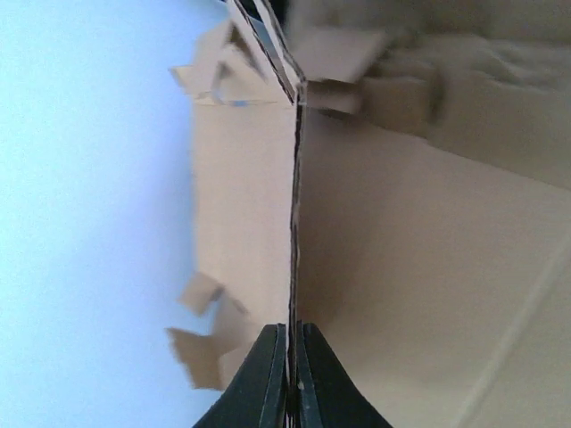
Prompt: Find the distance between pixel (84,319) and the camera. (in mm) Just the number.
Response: 344

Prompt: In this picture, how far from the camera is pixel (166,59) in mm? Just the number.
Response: 366

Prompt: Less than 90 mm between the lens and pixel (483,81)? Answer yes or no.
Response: No

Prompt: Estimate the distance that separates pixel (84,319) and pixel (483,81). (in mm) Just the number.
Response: 389

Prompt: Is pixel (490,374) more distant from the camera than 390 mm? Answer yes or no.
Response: No

